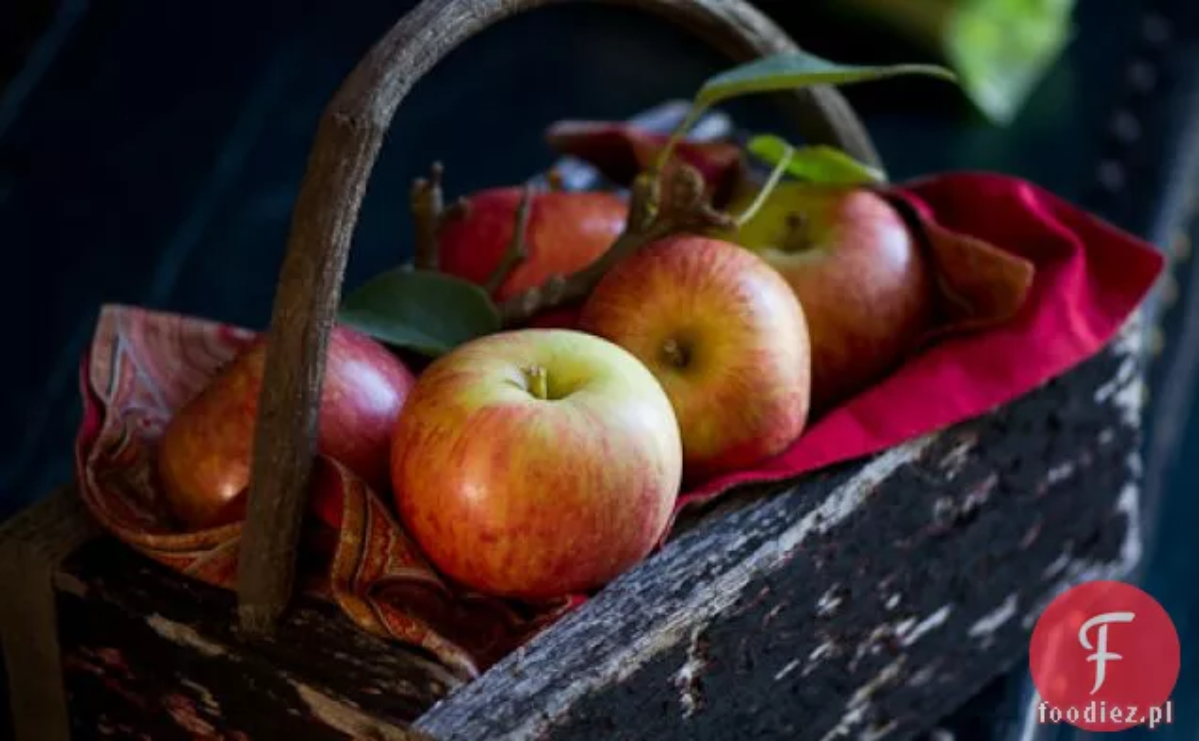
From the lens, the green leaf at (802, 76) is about 76.3cm away.
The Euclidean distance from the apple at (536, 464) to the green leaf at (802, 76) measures 16.6cm.
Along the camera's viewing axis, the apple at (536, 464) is 67.0cm out.
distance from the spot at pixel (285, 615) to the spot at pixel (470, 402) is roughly 7.8cm
